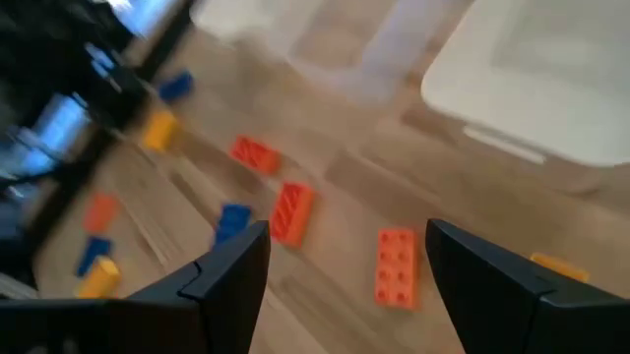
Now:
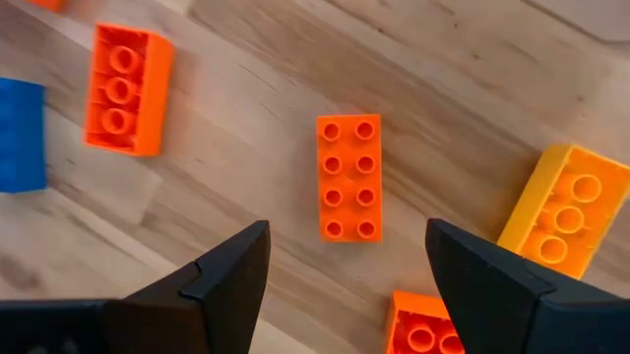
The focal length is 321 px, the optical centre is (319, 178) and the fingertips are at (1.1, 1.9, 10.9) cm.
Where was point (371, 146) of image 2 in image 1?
[406, 247]
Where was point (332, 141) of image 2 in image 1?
[384, 242]
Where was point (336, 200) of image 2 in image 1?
[384, 277]
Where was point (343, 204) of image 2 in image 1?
[388, 280]
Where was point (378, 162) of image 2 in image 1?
[409, 257]
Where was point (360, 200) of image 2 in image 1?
[398, 278]
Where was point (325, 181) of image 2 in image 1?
[379, 266]
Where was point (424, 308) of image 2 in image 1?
out of view
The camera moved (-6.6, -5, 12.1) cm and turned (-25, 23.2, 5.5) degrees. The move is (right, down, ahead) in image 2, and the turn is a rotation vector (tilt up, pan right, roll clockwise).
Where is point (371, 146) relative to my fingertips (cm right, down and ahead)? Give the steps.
Same point in image 1: (406, 247)
Lens distortion: small
With the camera's turn undone = (406, 247) rotated by (25, -23.2, -5.5) degrees = (271, 101)
Disparity in x = 271 - 371 = -100 px
Pixels from centre = 271 - 319 = -48 px
Depth = (focal length · move right - pixels from centre · move ahead) / disparity = (321 · (-6.6) - (-48) · 12.1) / (-100) = (-2118.6 - (-580.8)) / (-100) = -1537.8 / (-100) = 15.4 cm
Right of the camera = (x - centre x) · depth / focal length = (371 - 319) · 15.4 / 321 = 2.5 cm
Down from the camera = (y - centre y) · depth / focal length = (146 - 178) · 15.4 / 321 = -1.5 cm
From the fingertips = (right, down, depth) - fingertips = (2.5, -1.5, 15.4) - (1.1, 1.9, 10.9) = (1.4, -3.4, 4.5) cm
Would closing now pinch that exact spot? no
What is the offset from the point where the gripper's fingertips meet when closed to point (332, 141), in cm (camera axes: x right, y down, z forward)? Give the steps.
Same point in image 1: (384, 242)
Lens distortion: small
With the camera's turn undone = (384, 242) rotated by (25, -23.2, -5.5) degrees = (249, 98)
Disparity in x = 249 - 332 = -83 px
Pixels from centre = 249 - 319 = -70 px
Depth = (focal length · move right - pixels from centre · move ahead) / disparity = (321 · (-6.6) - (-70) · 12.1) / (-83) = (-2118.6 - (-847)) / (-83) = -1271.6 / (-83) = 15.3 cm
Right of the camera = (x - centre x) · depth / focal length = (332 - 319) · 15.3 / 321 = 0.6 cm
Down from the camera = (y - centre y) · depth / focal length = (141 - 178) · 15.3 / 321 = -1.8 cm
From the fingertips = (right, down, depth) - fingertips = (0.6, -1.8, 15.3) - (1.1, 1.9, 10.9) = (-0.5, -3.7, 4.4) cm
Would closing now pinch that exact spot? no
